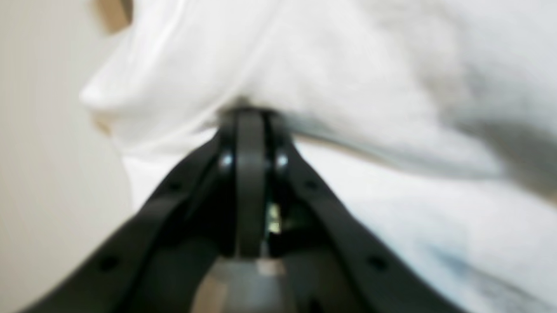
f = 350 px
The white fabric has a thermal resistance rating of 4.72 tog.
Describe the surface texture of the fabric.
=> Soft, with folds and creases
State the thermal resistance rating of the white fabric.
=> 4.72 tog
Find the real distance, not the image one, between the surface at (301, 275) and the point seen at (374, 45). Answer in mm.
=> 78 mm
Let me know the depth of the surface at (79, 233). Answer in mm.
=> 147 mm
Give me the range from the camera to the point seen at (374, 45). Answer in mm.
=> 118 mm
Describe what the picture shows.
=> A blurry close-up shows a black gripper up against folded white fabric, with a plain pale surface at the left.
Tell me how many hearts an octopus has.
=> An octopus has three hearts.
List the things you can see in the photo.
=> A white cloth, a dark gripper and a plain pale surface are in view.
